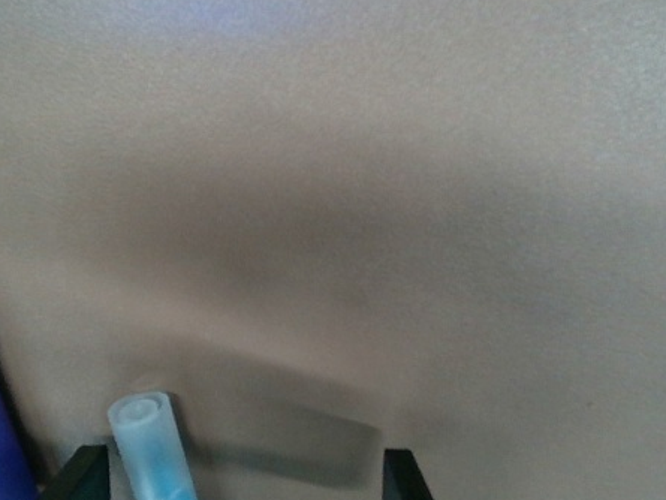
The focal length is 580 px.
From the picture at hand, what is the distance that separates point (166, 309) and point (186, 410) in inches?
1.14

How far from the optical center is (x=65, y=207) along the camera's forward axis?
0.125 m

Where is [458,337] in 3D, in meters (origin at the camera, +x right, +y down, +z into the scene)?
(0.031, 0.022, 0.145)

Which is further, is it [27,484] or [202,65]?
[27,484]

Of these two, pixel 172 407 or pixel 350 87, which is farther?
pixel 172 407

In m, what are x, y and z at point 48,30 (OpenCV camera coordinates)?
(-0.058, -0.045, 0.114)

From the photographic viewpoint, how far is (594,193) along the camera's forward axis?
0.137 m

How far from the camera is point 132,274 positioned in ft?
0.433

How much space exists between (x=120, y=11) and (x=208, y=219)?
0.152ft

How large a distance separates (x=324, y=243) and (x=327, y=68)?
0.038 metres

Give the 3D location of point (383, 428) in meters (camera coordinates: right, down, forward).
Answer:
(0.013, 0.047, 0.152)

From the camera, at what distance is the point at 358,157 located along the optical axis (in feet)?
0.422

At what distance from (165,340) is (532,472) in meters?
0.106

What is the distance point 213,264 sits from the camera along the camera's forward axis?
0.133m

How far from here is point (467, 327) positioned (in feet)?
0.475

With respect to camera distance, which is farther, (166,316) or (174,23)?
(166,316)

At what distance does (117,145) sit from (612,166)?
0.110 meters

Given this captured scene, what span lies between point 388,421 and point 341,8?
0.100m

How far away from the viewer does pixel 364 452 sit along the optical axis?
0.507 feet

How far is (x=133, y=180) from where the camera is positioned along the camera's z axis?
125mm

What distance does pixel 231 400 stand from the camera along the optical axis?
0.145 meters
